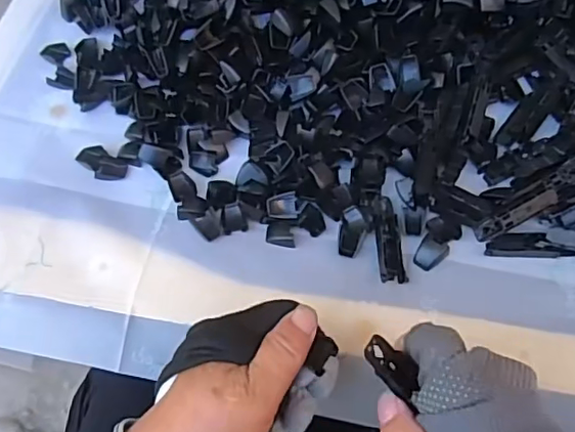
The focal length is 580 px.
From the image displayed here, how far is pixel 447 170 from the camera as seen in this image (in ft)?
1.35

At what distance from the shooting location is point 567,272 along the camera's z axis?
39.3cm

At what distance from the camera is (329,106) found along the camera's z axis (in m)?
0.46

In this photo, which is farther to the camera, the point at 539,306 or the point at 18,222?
the point at 18,222

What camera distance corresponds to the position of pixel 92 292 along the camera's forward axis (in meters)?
0.41

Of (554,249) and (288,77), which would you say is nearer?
(554,249)

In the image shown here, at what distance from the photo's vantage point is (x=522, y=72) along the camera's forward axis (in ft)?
1.53

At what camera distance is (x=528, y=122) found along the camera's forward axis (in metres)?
0.44

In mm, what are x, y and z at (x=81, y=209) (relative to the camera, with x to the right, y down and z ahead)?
(-155, -5, 433)

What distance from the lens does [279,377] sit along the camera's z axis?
28.2cm

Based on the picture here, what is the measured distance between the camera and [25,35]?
1.699 ft

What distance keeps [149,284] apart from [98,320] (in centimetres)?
4.3

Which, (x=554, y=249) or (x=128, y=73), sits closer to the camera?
(x=554, y=249)

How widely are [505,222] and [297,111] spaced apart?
178mm

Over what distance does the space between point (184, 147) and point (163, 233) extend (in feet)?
0.25

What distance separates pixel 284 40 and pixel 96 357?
0.27 m

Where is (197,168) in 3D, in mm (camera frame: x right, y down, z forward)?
(-69, -37, 443)

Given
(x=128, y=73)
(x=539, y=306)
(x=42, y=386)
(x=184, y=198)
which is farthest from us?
(x=42, y=386)

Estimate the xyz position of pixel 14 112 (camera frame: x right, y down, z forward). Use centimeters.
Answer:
(-22.8, -8.7, 48.1)

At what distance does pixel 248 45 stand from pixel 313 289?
0.674ft

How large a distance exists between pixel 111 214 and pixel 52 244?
47 millimetres

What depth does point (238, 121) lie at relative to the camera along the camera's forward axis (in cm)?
45.4

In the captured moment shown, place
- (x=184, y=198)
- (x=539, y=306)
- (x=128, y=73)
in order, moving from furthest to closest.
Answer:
(x=128, y=73) > (x=184, y=198) > (x=539, y=306)
